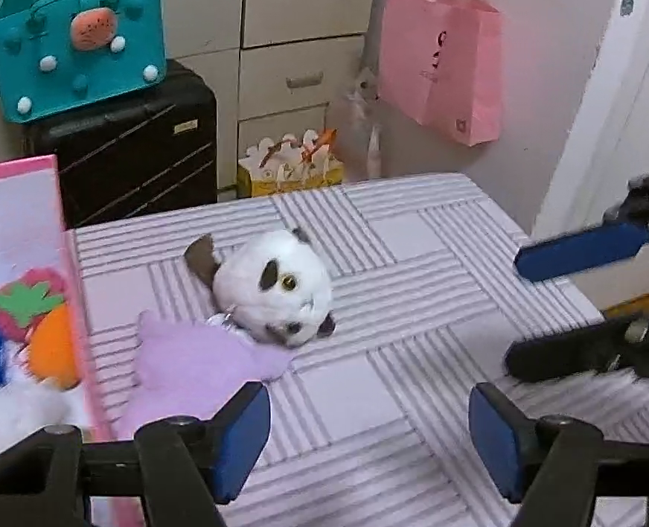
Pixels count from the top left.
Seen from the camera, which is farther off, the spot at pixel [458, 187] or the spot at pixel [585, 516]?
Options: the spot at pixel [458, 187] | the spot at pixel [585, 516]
the spot at pixel [458, 187]
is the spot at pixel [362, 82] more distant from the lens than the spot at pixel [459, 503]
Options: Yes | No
Yes
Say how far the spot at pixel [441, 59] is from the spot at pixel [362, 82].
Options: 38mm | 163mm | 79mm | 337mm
337mm
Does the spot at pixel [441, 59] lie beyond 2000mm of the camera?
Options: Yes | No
No
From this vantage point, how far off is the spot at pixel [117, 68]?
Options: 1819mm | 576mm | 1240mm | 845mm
845mm
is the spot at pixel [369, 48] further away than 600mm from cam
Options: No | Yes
Yes
